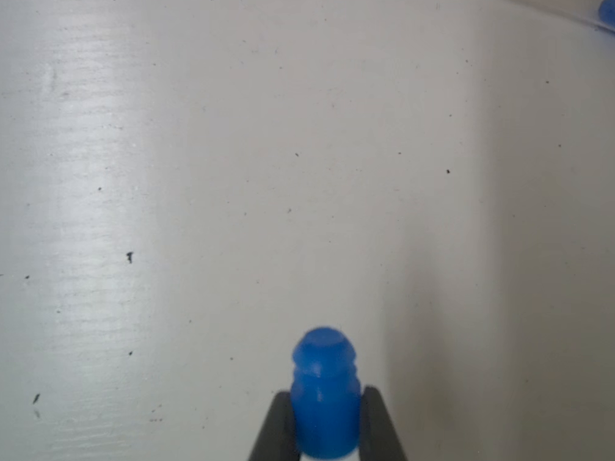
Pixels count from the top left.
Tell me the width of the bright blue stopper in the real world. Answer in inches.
0.6 inches

